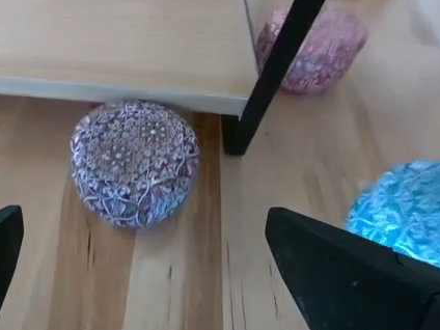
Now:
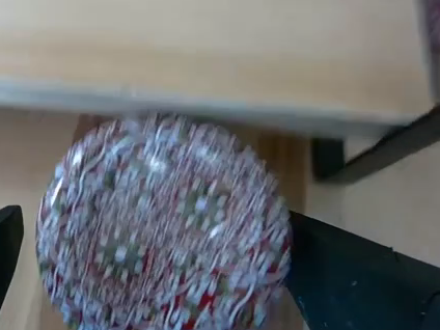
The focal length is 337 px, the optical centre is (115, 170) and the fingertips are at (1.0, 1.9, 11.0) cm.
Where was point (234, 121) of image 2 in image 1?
[165, 102]
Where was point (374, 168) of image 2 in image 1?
[249, 138]
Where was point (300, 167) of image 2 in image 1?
[217, 149]
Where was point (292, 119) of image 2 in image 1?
[194, 99]
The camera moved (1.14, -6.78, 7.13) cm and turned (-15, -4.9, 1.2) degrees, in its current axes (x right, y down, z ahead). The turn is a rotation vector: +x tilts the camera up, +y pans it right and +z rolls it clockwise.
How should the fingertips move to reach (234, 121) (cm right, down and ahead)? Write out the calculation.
Match in image 1: (165, 102)
Lens distortion: small
Corrected for the turn = (165, 102) rotated by (15, 4.9, -1.2) degrees = (199, -1)
Parallax in y = -1 - 121 = -122 px
Pixels from centre = -1 - 170 = -171 px
Depth = (focal length × move down - pixels from centre × move ahead) / parallax = (337 × (-6.78) - (-171) × 7.13) / (-122) = (-2284.86 - (-1219.23)) / (-122) = -1065.63 / (-122) = 8.7 cm
Right of the camera = (x - centre x) × depth / focal length = (234 - 115) × 8.7 / 337 = 3.1 cm
Down from the camera = (y - centre y) × depth / focal length = (121 - 170) × 8.7 / 337 = -1.3 cm
Offset = (right, down, depth) - fingertips = (3.1, -1.3, 8.7) - (1.0, 1.9, 11.0) = (2.1, -3.2, -2.3) cm
Is that point where the fingertips would close? no
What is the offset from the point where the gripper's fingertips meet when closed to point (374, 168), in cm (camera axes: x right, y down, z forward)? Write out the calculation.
Match in image 1: (249, 138)
Lens distortion: small
Corrected for the turn = (249, 138) rotated by (15, 4.9, -1.2) degrees = (292, 38)
Parallax in y = 38 - 168 = -130 px
Pixels from centre = 38 - 170 = -132 px
Depth = (focal length × move down - pixels from centre × move ahead) / parallax = (337 × (-6.78) - (-132) × 7.13) / (-130) = (-2284.86 - (-941.16)) / (-130) = -1343.7 / (-130) = 10.3 cm
Right of the camera = (x - centre x) × depth / focal length = (374 - 115) × 10.3 / 337 = 7.9 cm
Down from the camera = (y - centre y) × depth / focal length = (168 - 170) × 10.3 / 337 = -0.1 cm
Offset = (right, down, depth) - fingertips = (7.9, -0.1, 10.3) - (1.0, 1.9, 11.0) = (6.9, -2.0, -0.7) cm
Is that point where the fingertips would close? no
